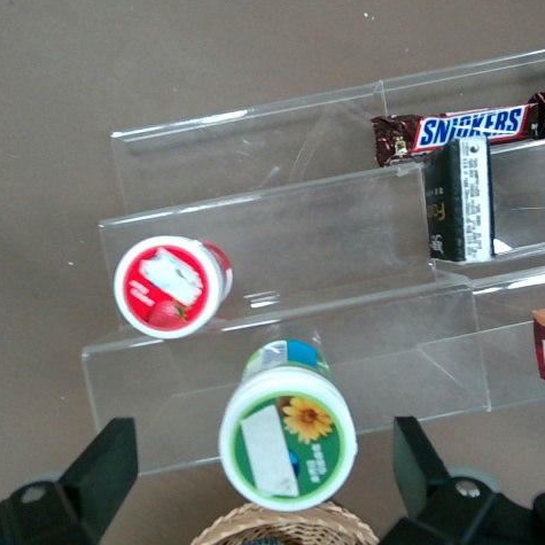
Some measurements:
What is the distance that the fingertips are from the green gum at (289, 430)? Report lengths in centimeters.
2.0
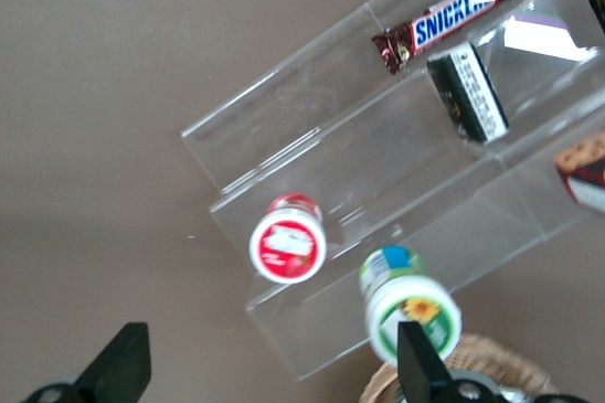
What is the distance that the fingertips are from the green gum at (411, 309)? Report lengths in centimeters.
12.3
